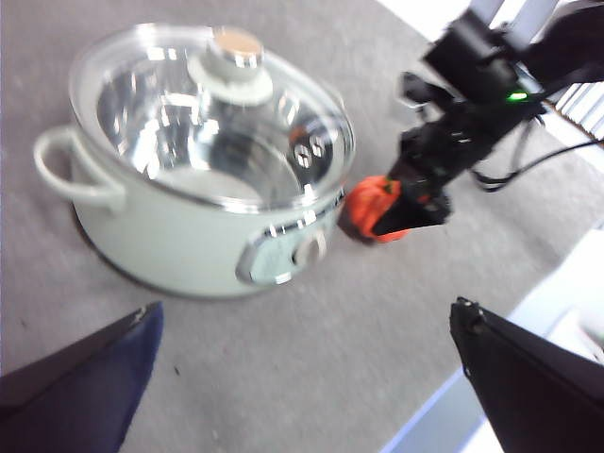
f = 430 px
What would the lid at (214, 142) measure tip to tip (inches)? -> 9.7 in, roughly.
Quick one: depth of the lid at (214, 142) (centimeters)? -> 49.5 cm.
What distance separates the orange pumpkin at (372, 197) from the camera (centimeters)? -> 48.3 cm from the camera.
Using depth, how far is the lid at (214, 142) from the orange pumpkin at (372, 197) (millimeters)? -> I'd say 192 mm.
